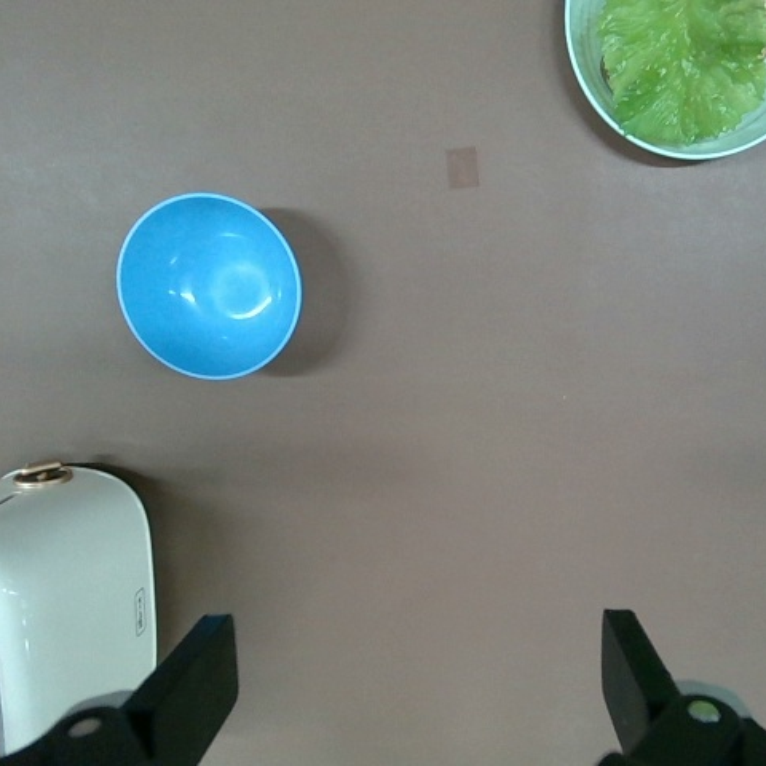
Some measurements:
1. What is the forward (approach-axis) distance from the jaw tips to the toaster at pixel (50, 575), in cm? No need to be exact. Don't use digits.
Twenty-four centimetres.
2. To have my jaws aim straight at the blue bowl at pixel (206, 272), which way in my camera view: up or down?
Up.
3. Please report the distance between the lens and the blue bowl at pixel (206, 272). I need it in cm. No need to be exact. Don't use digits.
Forty-nine centimetres.
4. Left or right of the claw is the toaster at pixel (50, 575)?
Left.
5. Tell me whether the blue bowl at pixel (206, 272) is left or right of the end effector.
Left.
